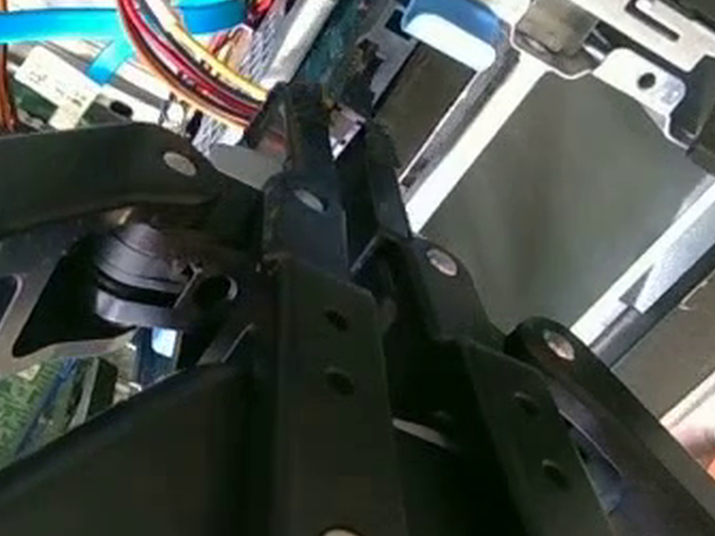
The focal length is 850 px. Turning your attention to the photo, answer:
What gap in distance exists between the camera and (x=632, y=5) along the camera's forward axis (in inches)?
5.40

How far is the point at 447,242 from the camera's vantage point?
0.990ft

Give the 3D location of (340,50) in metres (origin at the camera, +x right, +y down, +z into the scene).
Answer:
(-0.003, -0.042, 0.160)

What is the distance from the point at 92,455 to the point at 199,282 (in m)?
0.043

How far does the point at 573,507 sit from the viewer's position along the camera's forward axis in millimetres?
85

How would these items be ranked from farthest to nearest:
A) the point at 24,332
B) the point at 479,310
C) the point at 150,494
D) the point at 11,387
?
the point at 11,387, the point at 479,310, the point at 24,332, the point at 150,494

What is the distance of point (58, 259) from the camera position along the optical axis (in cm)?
10.3

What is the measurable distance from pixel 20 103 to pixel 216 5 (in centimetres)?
9.7

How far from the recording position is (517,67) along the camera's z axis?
15.7cm

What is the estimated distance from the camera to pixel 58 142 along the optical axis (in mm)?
98

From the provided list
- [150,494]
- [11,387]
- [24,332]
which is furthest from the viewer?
[11,387]

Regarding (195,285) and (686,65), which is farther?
(686,65)

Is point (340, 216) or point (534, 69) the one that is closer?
point (340, 216)

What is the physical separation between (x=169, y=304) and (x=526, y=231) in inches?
6.47

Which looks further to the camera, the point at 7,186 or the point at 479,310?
the point at 479,310

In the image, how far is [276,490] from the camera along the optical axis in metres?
0.068

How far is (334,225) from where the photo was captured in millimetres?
117

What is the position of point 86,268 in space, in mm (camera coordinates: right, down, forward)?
(-34, 0, 105)

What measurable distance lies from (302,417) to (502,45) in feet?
0.334

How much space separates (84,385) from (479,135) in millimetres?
231

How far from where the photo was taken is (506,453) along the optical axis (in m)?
0.088

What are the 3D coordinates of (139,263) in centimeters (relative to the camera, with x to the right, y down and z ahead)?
(-2.8, -0.1, 10.7)

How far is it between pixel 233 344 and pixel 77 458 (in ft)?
0.101
